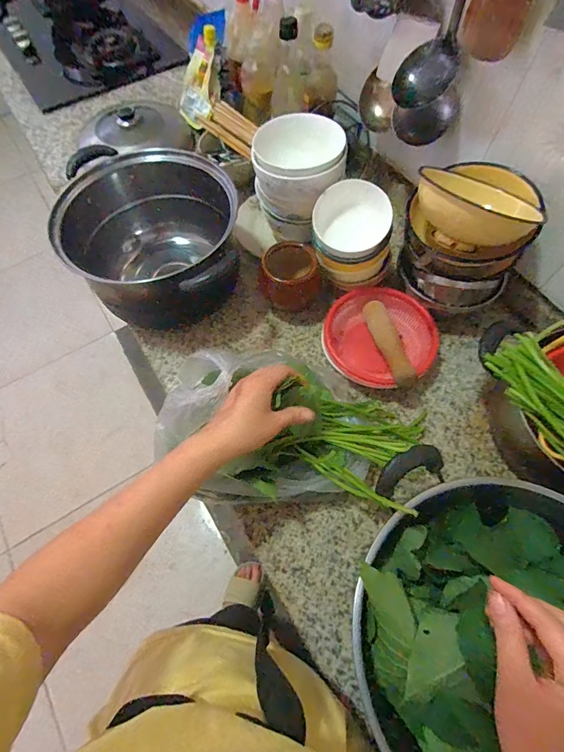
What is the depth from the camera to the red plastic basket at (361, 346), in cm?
62.2
